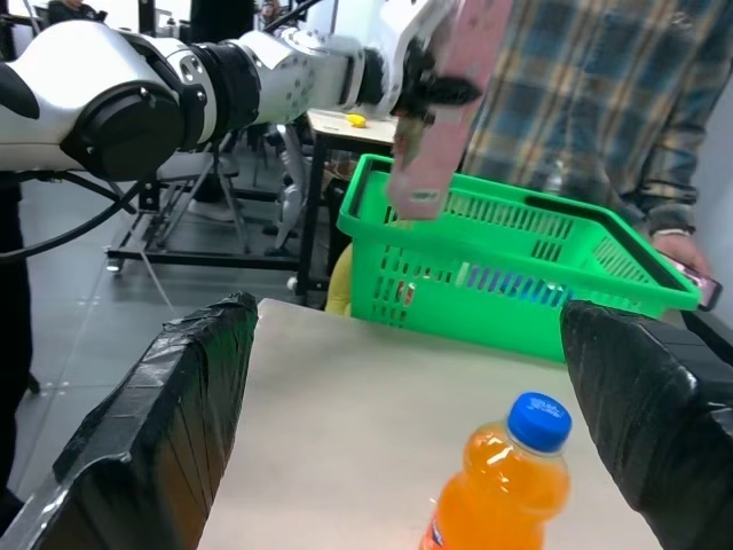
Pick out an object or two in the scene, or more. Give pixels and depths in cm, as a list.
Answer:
- long pink box (441, 126): 40.9 cm
- green basket (515, 275): 49.3 cm
- plaid shirt (594, 103): 78.2 cm
- bottle (504, 481): 22.1 cm

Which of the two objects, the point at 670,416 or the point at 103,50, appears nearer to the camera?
the point at 670,416

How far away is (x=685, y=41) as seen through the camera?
2.422 feet

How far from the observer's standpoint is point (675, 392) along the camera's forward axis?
64 millimetres

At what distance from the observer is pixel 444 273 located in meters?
0.505

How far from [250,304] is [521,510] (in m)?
0.192

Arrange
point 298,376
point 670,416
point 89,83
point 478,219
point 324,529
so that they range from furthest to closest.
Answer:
point 478,219 > point 298,376 > point 324,529 > point 89,83 > point 670,416

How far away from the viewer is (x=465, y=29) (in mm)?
352

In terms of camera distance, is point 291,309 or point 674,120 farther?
point 674,120

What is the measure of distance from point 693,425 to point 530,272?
17.36 inches

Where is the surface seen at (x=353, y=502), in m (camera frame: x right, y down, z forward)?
(-0.006, 0.163, 0.324)

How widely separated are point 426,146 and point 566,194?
1.691 feet

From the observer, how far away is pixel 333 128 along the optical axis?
3.856 feet

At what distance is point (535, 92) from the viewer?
0.787 m

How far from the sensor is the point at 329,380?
0.437 m

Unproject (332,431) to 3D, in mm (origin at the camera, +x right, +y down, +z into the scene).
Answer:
(-24, 132, 381)

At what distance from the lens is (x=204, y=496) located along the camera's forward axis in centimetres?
7.1

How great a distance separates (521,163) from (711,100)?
331 mm
